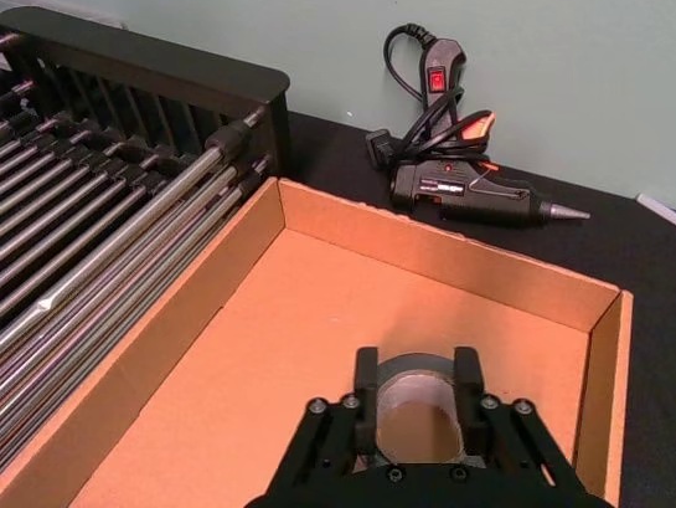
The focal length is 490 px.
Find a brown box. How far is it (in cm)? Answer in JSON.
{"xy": [186, 417], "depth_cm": 22.3}
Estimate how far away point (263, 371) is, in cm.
24.0
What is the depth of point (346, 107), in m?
0.380
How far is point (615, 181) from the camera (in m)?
0.335
